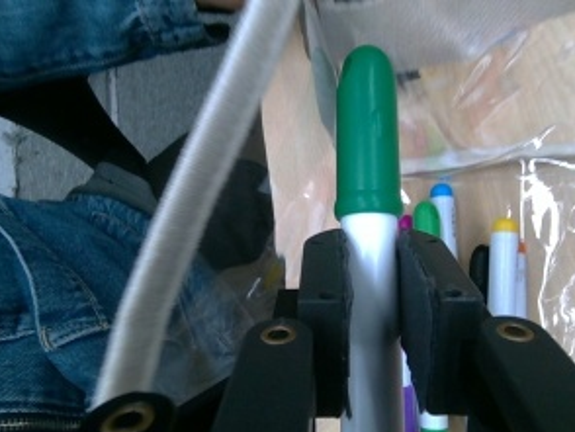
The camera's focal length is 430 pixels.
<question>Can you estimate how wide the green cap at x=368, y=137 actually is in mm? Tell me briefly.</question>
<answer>Measured across, the green cap at x=368, y=137 comes to 16 millimetres.</answer>
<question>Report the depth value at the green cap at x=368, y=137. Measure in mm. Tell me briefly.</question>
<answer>The camera is separated from the green cap at x=368, y=137 by 111 millimetres.</answer>
